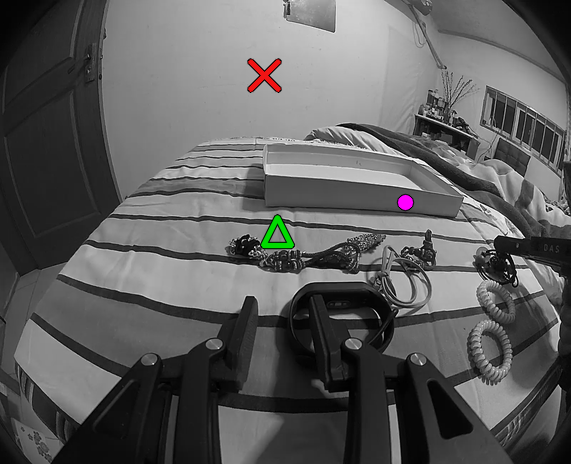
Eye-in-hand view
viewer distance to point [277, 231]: 19 cm
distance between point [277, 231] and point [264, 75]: 130 cm
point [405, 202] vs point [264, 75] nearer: point [405, 202]
